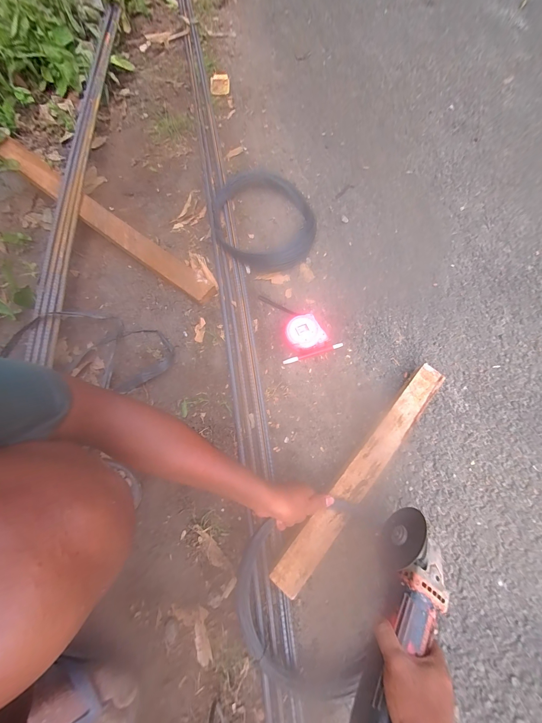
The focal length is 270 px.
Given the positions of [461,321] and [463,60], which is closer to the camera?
[461,321]

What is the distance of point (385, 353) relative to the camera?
624mm

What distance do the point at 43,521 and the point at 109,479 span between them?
0.053 meters

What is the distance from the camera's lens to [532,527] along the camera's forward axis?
0.501 meters

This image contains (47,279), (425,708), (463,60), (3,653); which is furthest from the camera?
(463,60)

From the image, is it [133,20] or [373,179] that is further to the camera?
[133,20]

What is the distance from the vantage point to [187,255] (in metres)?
0.705

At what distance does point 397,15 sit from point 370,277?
3.852 ft

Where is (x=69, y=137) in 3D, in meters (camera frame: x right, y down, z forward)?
(-0.609, -0.676, 0.807)

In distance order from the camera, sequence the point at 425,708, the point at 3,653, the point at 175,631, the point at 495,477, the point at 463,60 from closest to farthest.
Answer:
the point at 3,653
the point at 425,708
the point at 175,631
the point at 495,477
the point at 463,60

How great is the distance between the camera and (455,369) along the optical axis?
0.604 m

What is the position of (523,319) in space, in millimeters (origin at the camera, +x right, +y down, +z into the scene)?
(601, -99, 634)

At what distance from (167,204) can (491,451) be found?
3.360 ft

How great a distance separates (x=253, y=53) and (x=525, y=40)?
95.4 centimetres

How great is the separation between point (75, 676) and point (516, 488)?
81.6cm

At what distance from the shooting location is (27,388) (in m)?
0.234

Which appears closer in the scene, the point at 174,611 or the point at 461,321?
the point at 174,611

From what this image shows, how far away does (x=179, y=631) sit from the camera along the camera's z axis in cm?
46.3

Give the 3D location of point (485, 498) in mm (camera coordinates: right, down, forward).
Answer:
(418, 266, 520)

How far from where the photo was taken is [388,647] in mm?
320

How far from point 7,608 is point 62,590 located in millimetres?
22

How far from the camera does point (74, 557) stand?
0.515 feet

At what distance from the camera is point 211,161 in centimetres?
83.6
